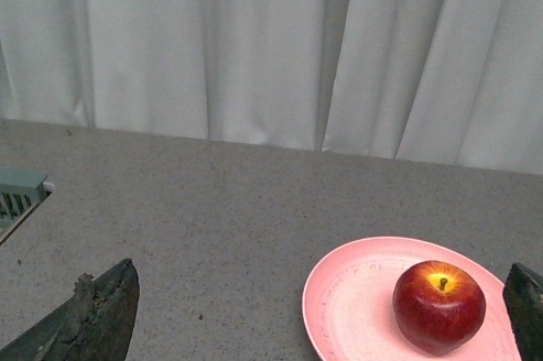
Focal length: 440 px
As viewed from the wrist camera, by how much is the apple at pixel column 437, row 299 above or below the gripper's line? I need it in meters. Tell me briefly.
You need 0.205 meters down.
How far left or right of the fingertips is the apple at pixel column 437, row 299? I need it in meters. Tell me briefly.
Probably 0.132 meters right.
Camera distance of the apple at pixel column 437, row 299? I need it in meters. Tell me briefly.
That's 0.386 meters.
